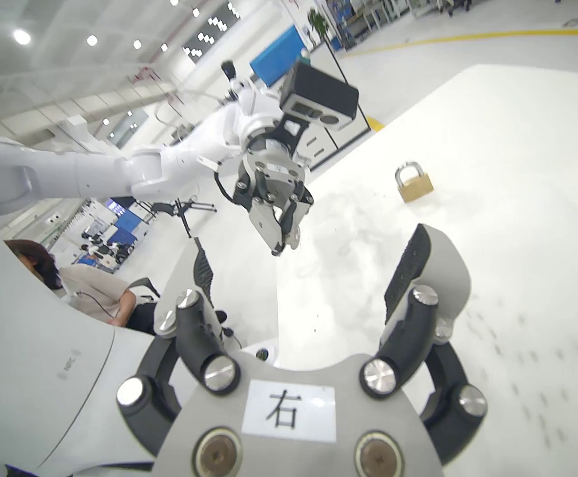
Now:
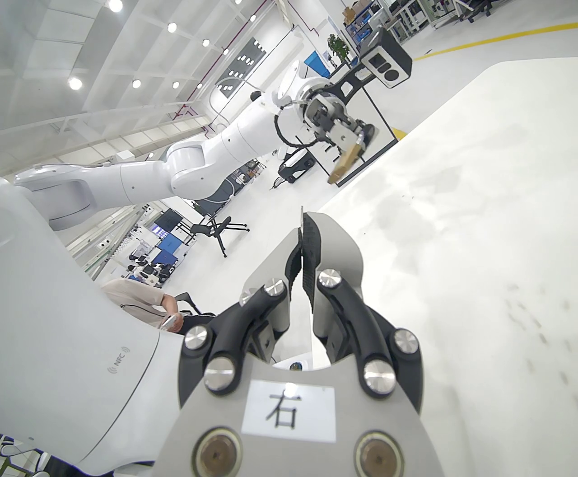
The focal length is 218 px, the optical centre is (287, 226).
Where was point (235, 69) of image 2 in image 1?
[206, 32]
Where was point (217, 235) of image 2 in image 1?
[181, 214]
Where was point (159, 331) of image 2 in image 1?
[113, 329]
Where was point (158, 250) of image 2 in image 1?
[114, 228]
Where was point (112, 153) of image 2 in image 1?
[61, 118]
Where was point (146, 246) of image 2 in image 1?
[101, 223]
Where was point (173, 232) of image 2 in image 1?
[132, 209]
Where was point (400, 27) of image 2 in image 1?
[382, 11]
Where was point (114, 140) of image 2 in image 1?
[64, 103]
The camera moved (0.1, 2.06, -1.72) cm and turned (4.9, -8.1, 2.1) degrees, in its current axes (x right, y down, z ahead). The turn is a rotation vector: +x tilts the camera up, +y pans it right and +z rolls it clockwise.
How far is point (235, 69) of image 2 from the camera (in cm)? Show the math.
Same point in image 1: (206, 32)
Lens distortion: too large to triangulate
Estimated depth ≈ 532.9 cm
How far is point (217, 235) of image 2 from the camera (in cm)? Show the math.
Same point in image 1: (181, 214)
Lens distortion: small
With the camera's turn undone = (181, 214) rotated by (-4.9, 8.1, -2.1) degrees = (217, 236)
Parallax in y = 236 − 235 = 1 px, too small to triangulate
Estimated depth ≈ 348.1 cm
